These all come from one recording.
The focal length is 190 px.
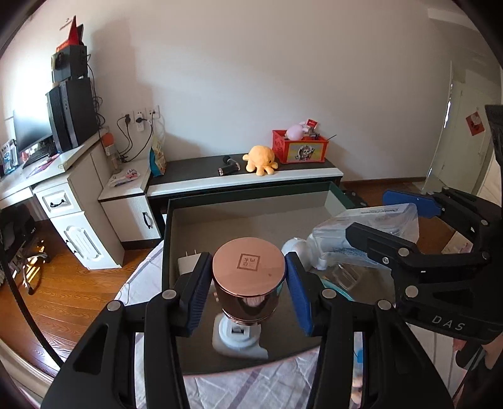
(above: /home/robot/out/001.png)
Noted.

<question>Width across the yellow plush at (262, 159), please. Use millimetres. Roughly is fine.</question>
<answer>173 mm</answer>
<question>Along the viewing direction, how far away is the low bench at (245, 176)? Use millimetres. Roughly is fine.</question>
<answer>1047 mm</answer>
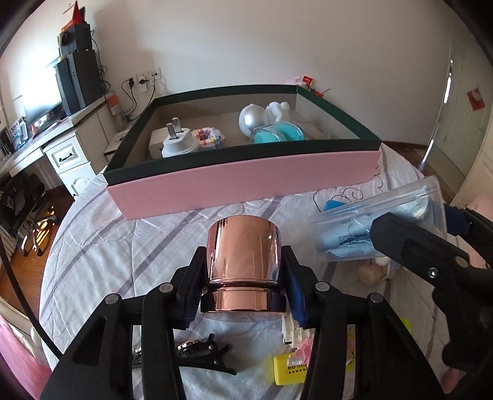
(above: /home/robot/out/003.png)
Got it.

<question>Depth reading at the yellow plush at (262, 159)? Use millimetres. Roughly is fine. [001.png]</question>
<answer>1043 mm</answer>
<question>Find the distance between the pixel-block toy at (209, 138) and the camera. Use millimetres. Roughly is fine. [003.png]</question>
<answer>219 mm</answer>
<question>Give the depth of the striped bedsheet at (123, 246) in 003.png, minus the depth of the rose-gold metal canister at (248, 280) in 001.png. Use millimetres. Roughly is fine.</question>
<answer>58 mm</answer>
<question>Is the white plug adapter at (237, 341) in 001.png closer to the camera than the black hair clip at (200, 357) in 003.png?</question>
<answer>no</answer>
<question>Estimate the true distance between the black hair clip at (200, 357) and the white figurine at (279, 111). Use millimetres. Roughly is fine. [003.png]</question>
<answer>261 mm</answer>
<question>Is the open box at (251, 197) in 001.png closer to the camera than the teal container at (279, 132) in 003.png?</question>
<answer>no</answer>
